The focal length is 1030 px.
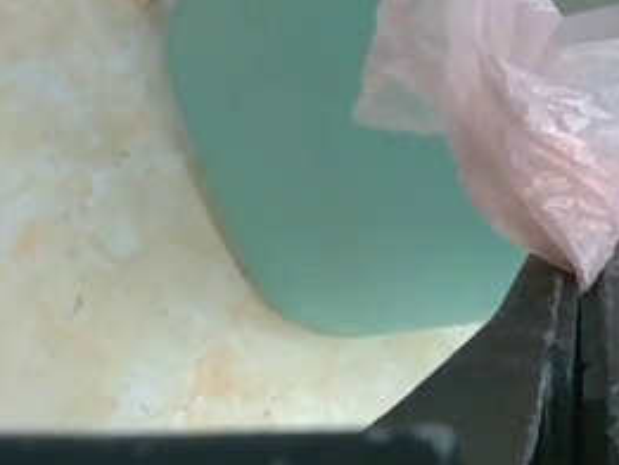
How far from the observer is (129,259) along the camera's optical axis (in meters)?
0.463

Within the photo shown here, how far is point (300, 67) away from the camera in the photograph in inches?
14.13

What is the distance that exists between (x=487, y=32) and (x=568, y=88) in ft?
0.042

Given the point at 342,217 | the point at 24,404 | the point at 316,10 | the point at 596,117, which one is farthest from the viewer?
the point at 24,404

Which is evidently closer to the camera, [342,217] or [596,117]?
[596,117]

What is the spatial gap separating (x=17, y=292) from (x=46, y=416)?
0.049m

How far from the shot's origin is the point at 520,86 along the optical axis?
12.5 cm

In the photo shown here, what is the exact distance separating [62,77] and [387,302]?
170mm

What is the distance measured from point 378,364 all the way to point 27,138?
7.03 inches

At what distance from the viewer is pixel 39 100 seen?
46.3 cm

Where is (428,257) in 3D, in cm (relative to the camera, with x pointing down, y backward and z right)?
(0.9, -37.0, 4.2)

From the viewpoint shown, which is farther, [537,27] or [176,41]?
[176,41]

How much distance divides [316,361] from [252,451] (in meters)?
0.449

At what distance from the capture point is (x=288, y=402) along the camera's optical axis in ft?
1.556

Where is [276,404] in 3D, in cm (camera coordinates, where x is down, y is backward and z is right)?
(7.3, -47.2, -1.2)

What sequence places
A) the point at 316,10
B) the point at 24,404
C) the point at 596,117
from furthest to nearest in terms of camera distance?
the point at 24,404, the point at 316,10, the point at 596,117

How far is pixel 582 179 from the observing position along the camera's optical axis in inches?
4.90

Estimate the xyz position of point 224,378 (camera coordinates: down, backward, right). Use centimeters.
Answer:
(6.1, -46.8, -3.3)

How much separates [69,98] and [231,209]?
0.273 feet

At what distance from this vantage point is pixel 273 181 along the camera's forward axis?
1.345ft

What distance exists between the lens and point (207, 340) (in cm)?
46.8

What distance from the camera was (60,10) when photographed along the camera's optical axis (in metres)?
0.473
